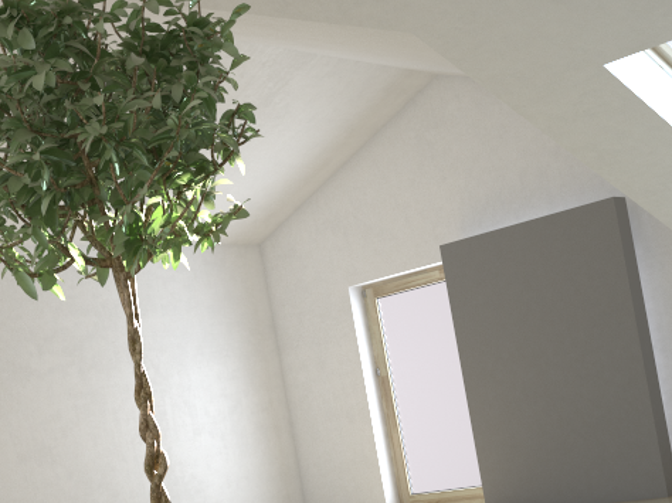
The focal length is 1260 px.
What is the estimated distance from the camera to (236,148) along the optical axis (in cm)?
269

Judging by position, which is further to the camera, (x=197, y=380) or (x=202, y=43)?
(x=197, y=380)

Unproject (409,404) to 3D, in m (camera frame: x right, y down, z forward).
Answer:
(0.66, 1.38, 11.25)

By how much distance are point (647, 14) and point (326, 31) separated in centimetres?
176

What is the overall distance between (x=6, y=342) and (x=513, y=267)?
400cm

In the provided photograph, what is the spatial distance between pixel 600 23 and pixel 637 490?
4.29 meters

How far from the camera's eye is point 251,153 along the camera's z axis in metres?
10.5

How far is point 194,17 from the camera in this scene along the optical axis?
9.25 feet

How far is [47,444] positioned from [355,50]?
3.91m

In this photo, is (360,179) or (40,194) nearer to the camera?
(40,194)

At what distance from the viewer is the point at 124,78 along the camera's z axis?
261 cm

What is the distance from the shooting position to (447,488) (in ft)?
36.0

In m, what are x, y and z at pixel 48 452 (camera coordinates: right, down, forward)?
(-2.26, 1.58, 9.76)

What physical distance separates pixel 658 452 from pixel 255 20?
4.53 m

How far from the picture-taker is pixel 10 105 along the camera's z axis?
8.07 feet

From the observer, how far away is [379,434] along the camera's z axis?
1129 centimetres

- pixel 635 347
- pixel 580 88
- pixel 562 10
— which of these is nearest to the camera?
pixel 562 10

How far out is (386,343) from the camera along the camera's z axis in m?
11.4

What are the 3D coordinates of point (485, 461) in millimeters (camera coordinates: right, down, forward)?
(1213, 1698, 10091)

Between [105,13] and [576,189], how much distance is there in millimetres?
7747

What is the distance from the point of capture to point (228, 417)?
11.3 meters

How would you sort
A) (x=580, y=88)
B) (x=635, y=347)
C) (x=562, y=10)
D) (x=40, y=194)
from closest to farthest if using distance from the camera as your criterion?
(x=40, y=194), (x=562, y=10), (x=580, y=88), (x=635, y=347)

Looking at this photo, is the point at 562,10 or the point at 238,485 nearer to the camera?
the point at 562,10
